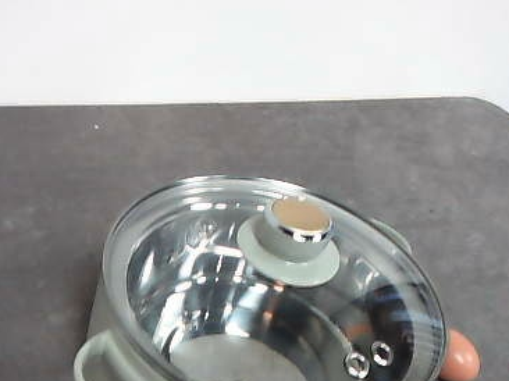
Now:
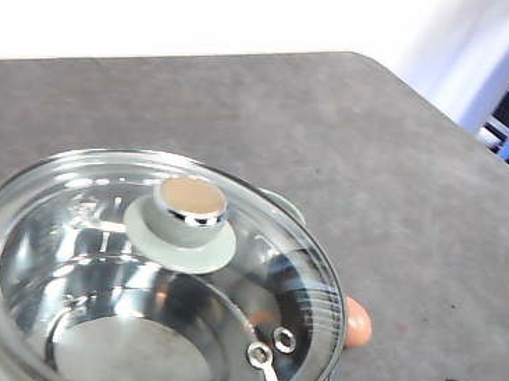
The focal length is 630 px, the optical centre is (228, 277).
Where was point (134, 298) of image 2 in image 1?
[243, 317]
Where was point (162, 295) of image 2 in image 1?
[268, 315]
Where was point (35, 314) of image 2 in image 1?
[156, 324]
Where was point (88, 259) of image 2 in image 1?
[204, 278]
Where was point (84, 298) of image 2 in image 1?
[198, 312]
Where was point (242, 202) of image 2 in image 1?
[347, 228]
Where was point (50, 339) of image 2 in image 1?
[167, 347]
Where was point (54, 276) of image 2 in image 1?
[175, 290]
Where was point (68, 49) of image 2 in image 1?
[198, 95]
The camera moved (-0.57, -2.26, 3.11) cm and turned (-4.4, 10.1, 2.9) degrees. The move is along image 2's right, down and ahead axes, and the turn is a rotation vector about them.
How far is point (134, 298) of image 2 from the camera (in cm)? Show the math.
Match in image 1: (243, 317)
Lens distortion: small
Without the rotation = (243, 317) rotated by (4.4, -10.1, -2.9) degrees = (132, 271)
Disparity in y = 271 − 298 = -27 px
Pixels from centre = 271 − 277 = -6 px
Depth = (focal length × move down − pixels from centre × move ahead) / disparity = (630 × (-2.26) − (-6) × 3.11) / (-27) = (-1423.8 − (-18.66)) / (-27) = -1405.14 / (-27) = 52.0 cm
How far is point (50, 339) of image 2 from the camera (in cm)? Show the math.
Match in image 1: (167, 347)
Lens distortion: small
Without the rotation = (167, 347) rotated by (4.4, -10.1, -2.9) degrees = (55, 306)
Disparity in y = 306 − 339 = -33 px
Pixels from centre = 306 − 277 = 29 px
Depth = (focal length × move down − pixels from centre × move ahead) / disparity = (630 × (-2.26) − 29 × 3.11) / (-33) = (-1423.8 − 90.19) / (-33) = -1513.99 / (-33) = 45.9 cm
